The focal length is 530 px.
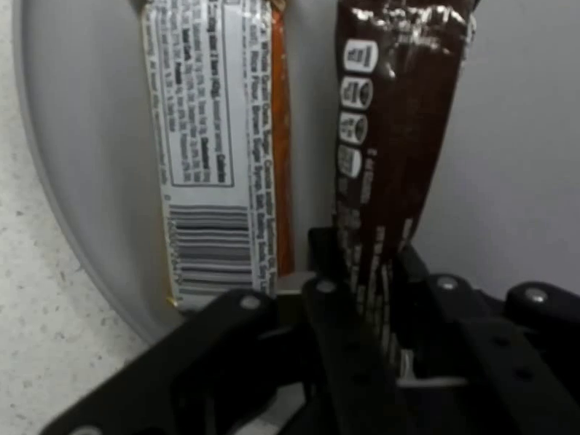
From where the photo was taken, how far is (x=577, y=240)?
18.8 cm

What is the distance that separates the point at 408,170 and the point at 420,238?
6.1cm

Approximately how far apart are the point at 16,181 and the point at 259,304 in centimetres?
12.0

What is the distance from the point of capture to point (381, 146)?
0.13m

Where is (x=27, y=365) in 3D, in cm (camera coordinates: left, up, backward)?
(10.8, -6.1, -21.4)

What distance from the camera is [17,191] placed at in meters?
0.19

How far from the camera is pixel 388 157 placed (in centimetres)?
13.1

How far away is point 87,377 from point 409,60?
6.94 inches

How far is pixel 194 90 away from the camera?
0.14 m

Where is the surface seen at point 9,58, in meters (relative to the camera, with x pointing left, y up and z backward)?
(0.096, 0.054, -0.175)

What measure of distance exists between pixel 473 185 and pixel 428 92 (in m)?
0.07

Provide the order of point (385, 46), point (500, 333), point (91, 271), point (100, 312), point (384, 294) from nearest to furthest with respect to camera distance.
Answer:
point (500, 333), point (385, 46), point (384, 294), point (91, 271), point (100, 312)

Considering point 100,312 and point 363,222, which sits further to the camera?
point 100,312

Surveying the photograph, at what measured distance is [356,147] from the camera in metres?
0.13

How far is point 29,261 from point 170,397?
136 mm

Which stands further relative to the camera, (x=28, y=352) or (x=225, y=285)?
(x=28, y=352)

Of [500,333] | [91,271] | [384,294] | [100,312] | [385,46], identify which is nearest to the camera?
[500,333]

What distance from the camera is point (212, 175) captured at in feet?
0.50

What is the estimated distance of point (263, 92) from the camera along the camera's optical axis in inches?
5.68

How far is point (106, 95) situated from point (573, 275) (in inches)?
6.75

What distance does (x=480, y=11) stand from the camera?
0.16 m

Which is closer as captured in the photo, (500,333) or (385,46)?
(500,333)

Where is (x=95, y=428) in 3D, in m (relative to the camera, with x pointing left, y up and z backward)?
(0.030, -0.033, -0.082)
